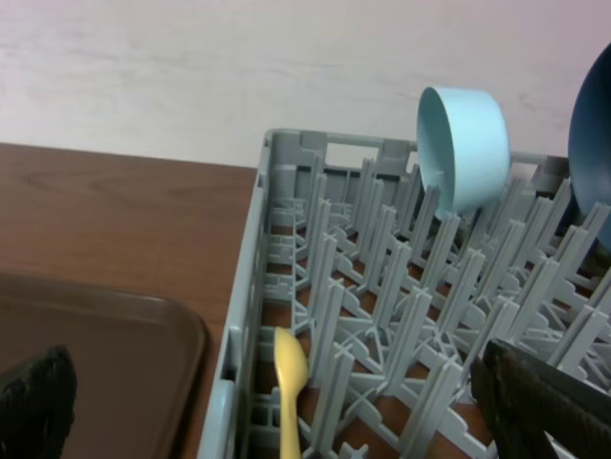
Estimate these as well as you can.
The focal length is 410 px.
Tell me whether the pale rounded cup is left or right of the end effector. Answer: Right.
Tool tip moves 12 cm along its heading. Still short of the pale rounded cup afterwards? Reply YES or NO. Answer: YES.
